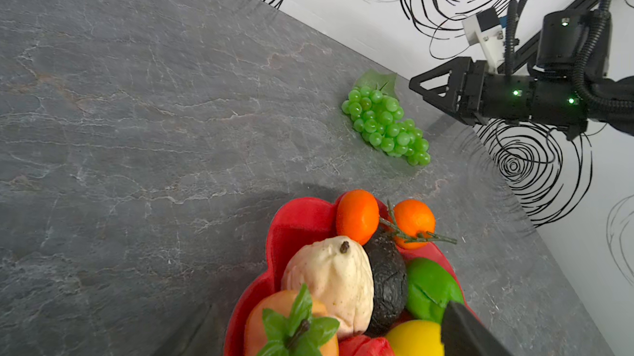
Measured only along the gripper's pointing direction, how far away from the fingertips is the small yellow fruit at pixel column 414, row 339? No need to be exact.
About 9 cm.
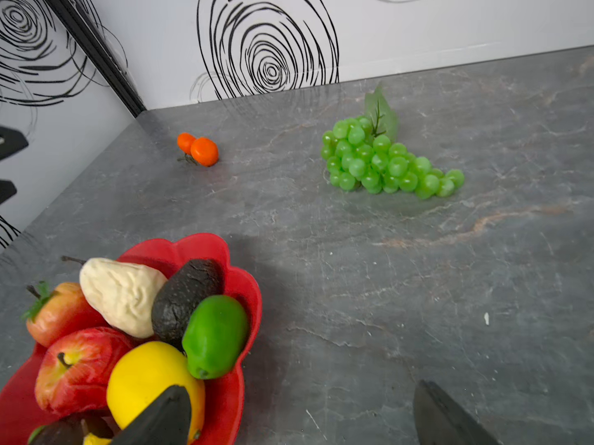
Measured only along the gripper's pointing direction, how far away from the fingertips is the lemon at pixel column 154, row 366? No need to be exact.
About 9 cm.
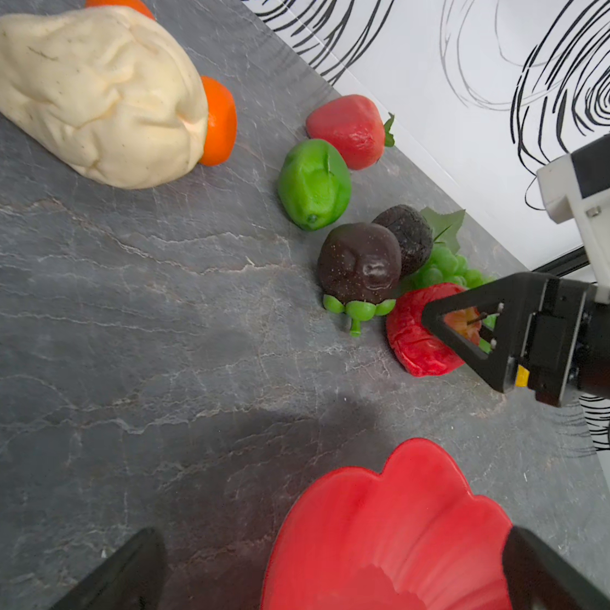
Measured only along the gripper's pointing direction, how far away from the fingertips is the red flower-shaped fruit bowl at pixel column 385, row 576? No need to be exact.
About 8 cm.
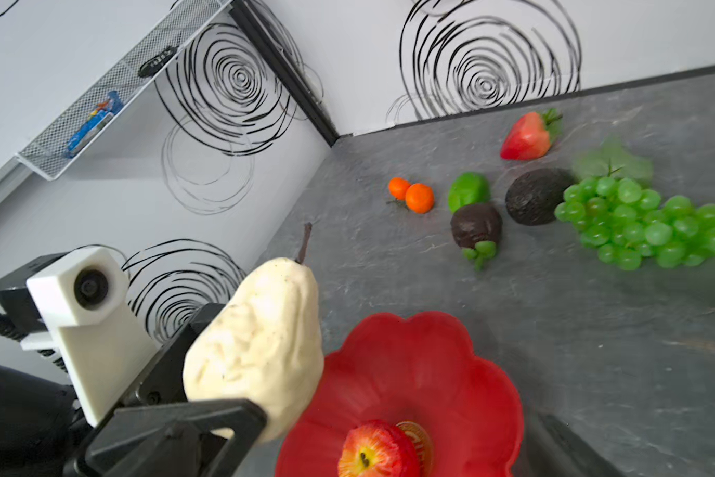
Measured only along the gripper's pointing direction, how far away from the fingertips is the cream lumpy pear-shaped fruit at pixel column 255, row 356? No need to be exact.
About 5 cm.
